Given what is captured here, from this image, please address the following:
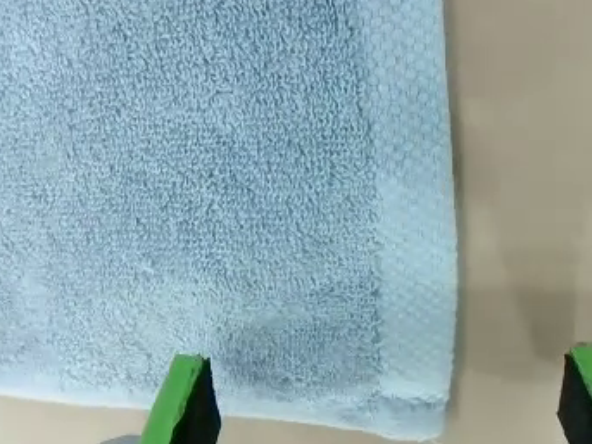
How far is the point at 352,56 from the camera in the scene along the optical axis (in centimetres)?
12.6

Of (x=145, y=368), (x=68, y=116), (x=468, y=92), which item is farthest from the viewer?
(x=145, y=368)

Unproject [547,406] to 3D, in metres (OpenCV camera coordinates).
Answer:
(0.066, 0.050, 0.152)

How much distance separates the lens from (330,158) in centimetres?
13.6

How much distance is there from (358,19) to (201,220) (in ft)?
0.195

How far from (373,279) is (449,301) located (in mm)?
19

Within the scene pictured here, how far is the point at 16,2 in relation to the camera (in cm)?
13.6

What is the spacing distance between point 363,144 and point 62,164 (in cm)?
7.5

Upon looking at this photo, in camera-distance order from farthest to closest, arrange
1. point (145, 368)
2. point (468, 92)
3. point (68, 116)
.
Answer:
point (145, 368) → point (68, 116) → point (468, 92)

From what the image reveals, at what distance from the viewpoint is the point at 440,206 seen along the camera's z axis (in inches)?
5.33

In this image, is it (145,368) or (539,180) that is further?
(145,368)

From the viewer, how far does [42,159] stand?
151mm

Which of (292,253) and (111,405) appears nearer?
(292,253)

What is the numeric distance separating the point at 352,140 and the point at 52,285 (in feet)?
0.310

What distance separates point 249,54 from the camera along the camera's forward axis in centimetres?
13.0

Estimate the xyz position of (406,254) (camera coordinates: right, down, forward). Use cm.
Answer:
(2.5, 0.8, 14.2)

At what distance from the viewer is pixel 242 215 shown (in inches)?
5.74

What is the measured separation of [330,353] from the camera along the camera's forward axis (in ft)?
0.516

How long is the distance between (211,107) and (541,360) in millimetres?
101

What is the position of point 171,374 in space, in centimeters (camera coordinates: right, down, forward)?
(-2.7, 3.3, 13.2)

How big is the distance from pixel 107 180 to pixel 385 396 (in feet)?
0.294

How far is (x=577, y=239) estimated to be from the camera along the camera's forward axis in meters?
0.132

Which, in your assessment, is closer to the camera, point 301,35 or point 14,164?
point 301,35
